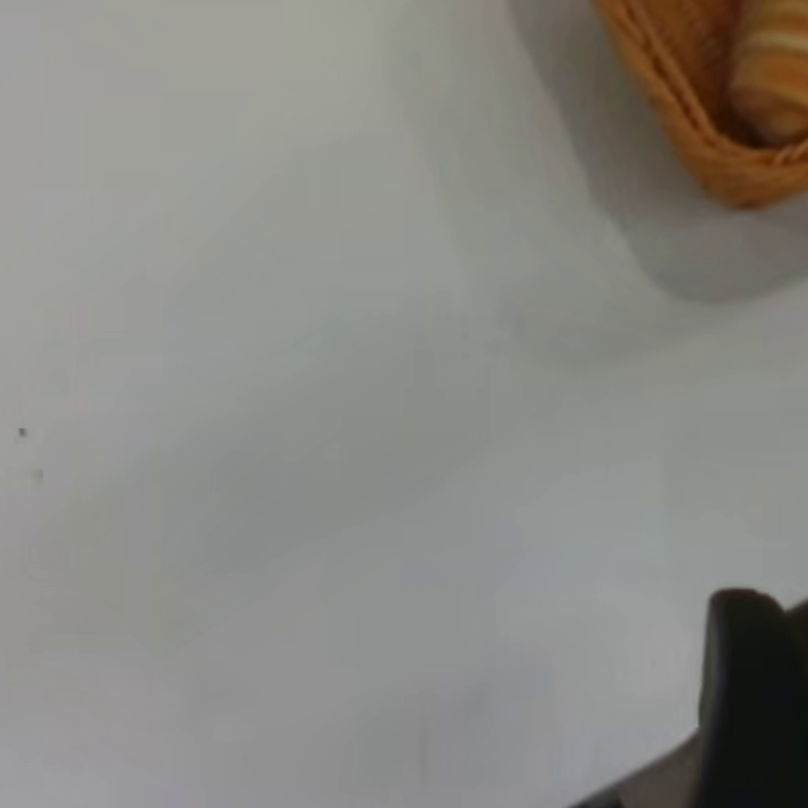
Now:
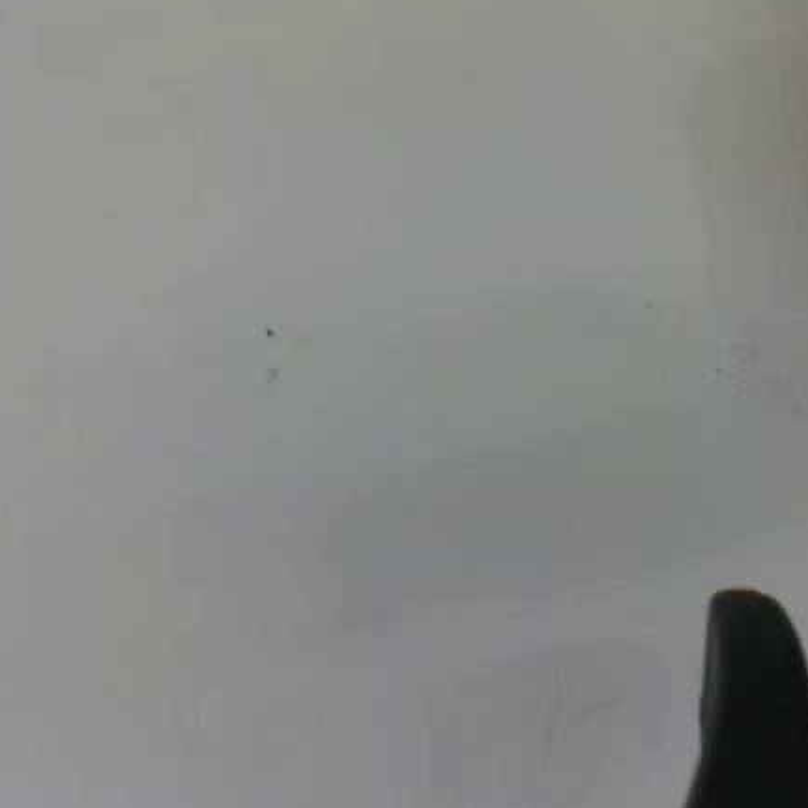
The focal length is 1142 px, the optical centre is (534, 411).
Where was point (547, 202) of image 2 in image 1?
[270, 198]
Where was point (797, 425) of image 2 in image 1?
[574, 377]
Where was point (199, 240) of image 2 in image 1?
out of view
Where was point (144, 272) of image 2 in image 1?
out of view
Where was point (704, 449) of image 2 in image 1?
[491, 424]
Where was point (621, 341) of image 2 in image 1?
[384, 331]
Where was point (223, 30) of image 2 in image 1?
out of view
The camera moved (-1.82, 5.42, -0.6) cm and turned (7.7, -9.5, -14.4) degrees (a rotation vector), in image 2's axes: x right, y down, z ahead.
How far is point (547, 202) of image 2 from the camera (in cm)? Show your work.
In image 1: (270, 198)
Lens distortion: small
Without the rotation = (270, 198) rotated by (-7.7, 9.5, 14.4) degrees = (505, 322)
Shift in y = 322 - 202 = 120 px
Pixels from centre = 322 - 411 = -89 px
Depth = (focal length × move down - pixels from centre × move ahead) / shift = (1142 × 5.42 - (-89) × (-0.6)) / 120 = (6189.64 - 53.4) / 120 = 6136.24 / 120 = 51.1 cm
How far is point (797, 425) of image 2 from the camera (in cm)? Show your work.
In image 1: (574, 377)
Lens distortion: small
Without the rotation = (574, 377) rotated by (-7.7, 9.5, 14.4) degrees = (753, 566)
Shift in y = 566 - 425 = 141 px
Pixels from centre = 566 - 411 = 155 px
Depth = (focal length × move down - pixels from centre × move ahead) / shift = (1142 × 5.42 - 155 × (-0.6)) / 141 = (6189.64 - (-93)) / 141 = 6282.64 / 141 = 44.6 cm
